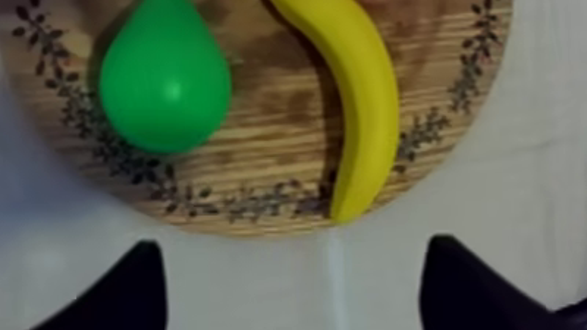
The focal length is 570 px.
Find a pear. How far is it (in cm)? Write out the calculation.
Position in the image: (165, 75)
Edges: (98, 105), (218, 42)
Span in pixels = √((218 - 98)² + (105 - 42)²) = 136 px
True span ≈ 7.0 cm
Depth = focal length · true span / span in pixels = 570 · 7.0 / 136 = 29.3 cm
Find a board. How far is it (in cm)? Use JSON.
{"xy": [30, 97], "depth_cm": 29.8}
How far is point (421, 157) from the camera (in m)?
0.367
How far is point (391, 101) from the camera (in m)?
0.318
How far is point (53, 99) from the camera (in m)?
0.302
